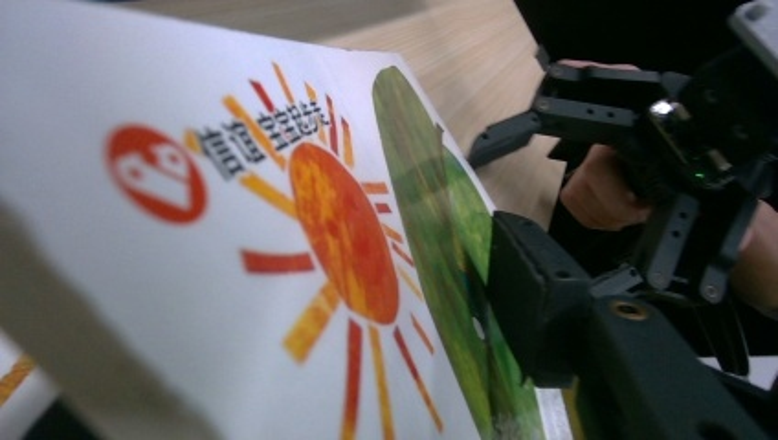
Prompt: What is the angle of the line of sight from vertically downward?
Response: 51°.

